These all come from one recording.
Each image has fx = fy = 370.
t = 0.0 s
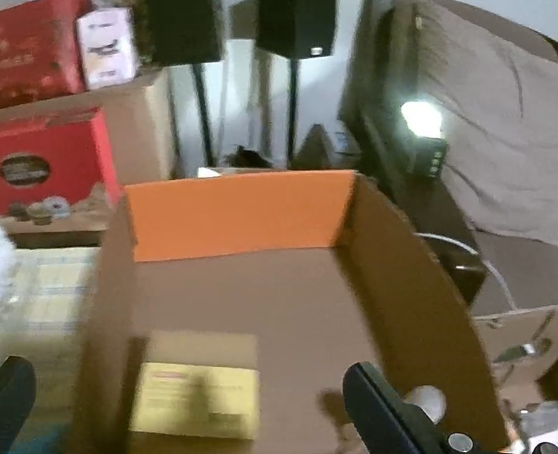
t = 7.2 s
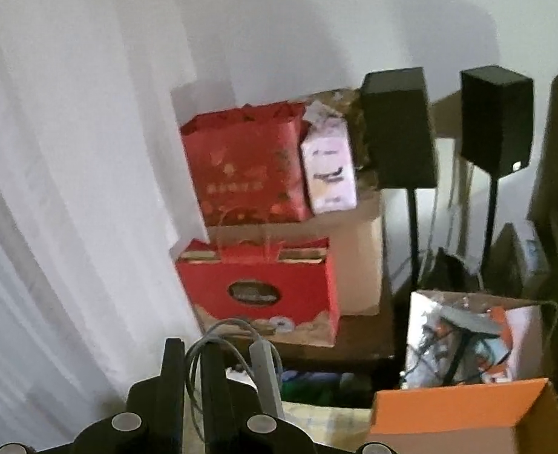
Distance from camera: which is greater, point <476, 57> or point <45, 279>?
Point <476, 57>
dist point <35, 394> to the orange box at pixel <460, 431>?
66.6 cm
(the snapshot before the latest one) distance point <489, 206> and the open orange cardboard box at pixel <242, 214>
67.8 cm
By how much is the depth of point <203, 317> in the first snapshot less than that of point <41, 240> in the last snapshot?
7.2 cm
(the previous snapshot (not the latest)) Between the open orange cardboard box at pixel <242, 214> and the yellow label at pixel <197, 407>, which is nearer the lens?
The yellow label
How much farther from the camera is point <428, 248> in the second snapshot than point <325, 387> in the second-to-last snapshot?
81.2 cm
